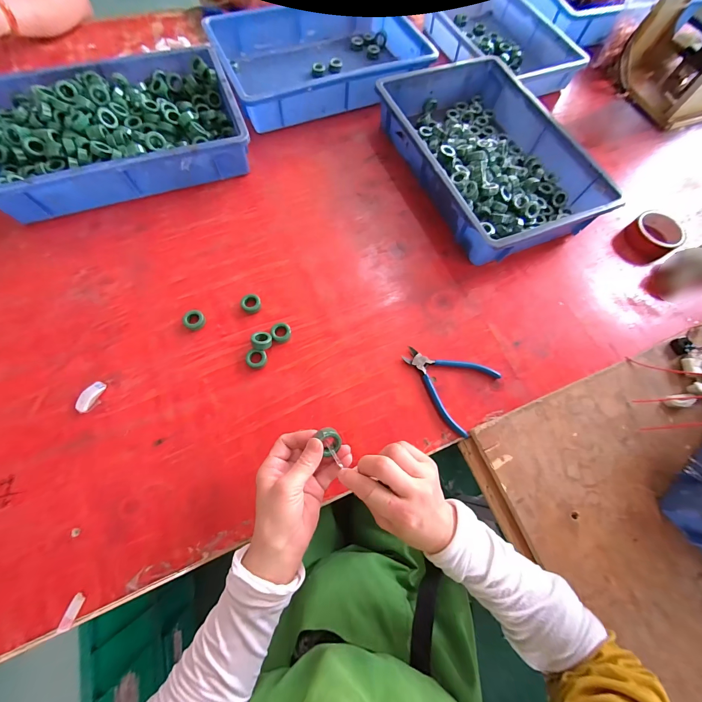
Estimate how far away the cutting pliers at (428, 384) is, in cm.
47.6
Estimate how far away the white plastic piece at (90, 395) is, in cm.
43.8
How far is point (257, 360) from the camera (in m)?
0.464
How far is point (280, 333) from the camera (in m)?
0.478
